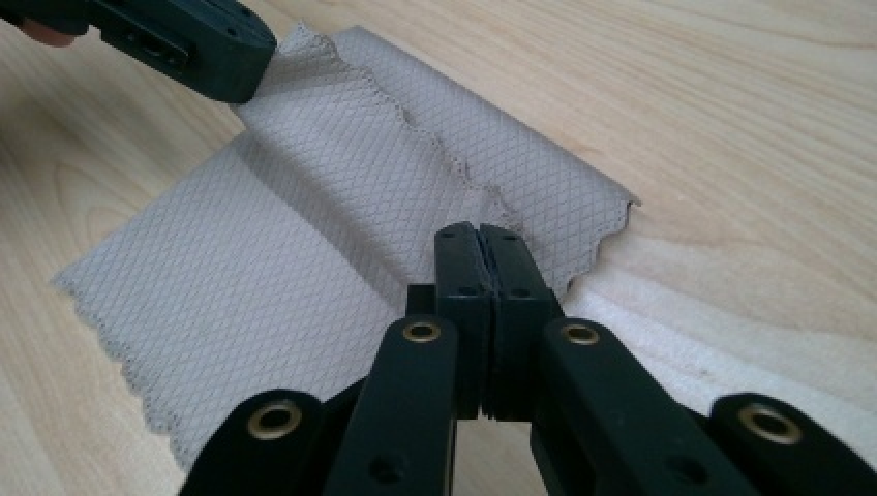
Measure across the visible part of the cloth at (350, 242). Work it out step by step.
True size ≈ 13.1 cm
Edges: (167, 433), (486, 103)
Size in pixels = √((486 − 167)² + (433 − 103)²) = 459 px
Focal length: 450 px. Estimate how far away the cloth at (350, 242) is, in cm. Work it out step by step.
Distance from the camera = focal length × true size / size in pixels = 450 × 13.1 / 459 = 12.8 cm
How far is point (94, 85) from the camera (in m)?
0.19
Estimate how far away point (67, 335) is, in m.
0.14
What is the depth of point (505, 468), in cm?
10.8
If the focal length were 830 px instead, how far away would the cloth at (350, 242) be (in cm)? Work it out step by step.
Distance from the camera = focal length × true size / size in pixels = 830 × 13.1 / 459 = 23.7 cm
